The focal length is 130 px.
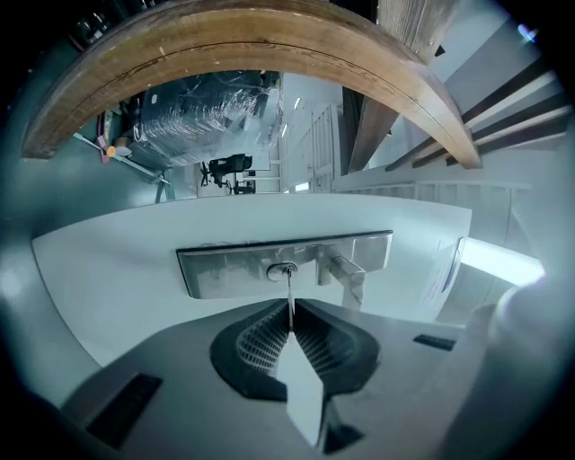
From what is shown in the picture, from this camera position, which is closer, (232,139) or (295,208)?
(295,208)

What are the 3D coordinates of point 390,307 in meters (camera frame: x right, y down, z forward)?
(0.265, 0.203, 0.278)

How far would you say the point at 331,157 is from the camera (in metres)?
2.465

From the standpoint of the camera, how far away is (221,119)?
53.2 cm

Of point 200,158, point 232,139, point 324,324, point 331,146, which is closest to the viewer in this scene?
point 324,324

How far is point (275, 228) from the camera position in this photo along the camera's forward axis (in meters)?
0.165

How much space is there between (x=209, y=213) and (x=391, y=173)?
1.772 meters

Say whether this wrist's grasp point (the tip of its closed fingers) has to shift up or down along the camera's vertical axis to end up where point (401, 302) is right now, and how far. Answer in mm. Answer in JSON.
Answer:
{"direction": "down", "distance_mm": 149}

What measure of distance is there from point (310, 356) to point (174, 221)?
0.194 m

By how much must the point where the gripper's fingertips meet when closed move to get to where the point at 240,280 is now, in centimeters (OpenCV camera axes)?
(-7.0, 1.1, 5.2)

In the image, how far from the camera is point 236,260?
15.6cm

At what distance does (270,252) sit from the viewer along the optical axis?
0.162m

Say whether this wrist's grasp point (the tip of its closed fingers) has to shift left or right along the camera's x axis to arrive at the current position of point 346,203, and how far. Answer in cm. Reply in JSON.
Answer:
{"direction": "right", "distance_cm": 7.2}

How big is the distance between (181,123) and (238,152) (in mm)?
477

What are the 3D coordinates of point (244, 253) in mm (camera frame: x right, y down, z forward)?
(-53, 28, 155)

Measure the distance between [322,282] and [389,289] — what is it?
0.668ft

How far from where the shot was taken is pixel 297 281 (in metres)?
0.180

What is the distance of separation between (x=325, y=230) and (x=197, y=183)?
8.673 feet

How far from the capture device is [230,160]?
239.8 cm

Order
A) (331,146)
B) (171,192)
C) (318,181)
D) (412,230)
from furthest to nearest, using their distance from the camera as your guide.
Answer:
(318,181) → (331,146) → (171,192) → (412,230)

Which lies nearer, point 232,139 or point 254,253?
point 254,253

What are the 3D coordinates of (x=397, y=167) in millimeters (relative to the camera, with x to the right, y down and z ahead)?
(1153, -669, 1143)

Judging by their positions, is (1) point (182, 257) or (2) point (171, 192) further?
(2) point (171, 192)

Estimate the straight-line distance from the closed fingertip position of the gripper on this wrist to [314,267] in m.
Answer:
0.074

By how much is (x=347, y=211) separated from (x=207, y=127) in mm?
814

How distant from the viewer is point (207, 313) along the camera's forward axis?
169 mm

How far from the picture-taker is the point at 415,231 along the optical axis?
0.773 ft
